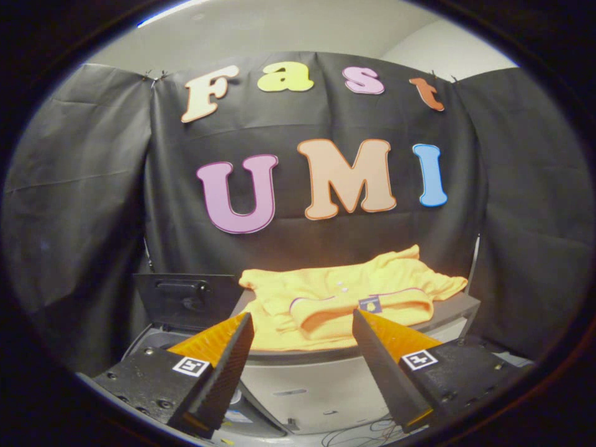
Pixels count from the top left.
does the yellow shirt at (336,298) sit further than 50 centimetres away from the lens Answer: nope
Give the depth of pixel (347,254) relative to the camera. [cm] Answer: 72.2 centimetres
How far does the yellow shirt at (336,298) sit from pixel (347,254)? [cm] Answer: 48.7 centimetres
